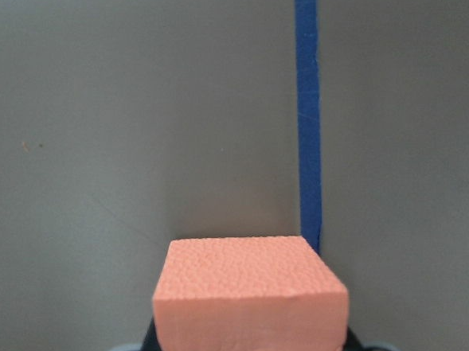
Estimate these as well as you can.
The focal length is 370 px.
Question: Distance of the orange block at [247, 301] from the lens? Round it. Answer in a sentence.
Answer: The distance between the lens and the orange block at [247, 301] is 4 inches.

Question: In image space from the wrist cam, does the gripper go up or down toward the orange block at [247, 301]? Answer in a sentence.
Answer: Judging by the wrist camera, the tool tip reaches alignment with the orange block at [247, 301] by moving up.

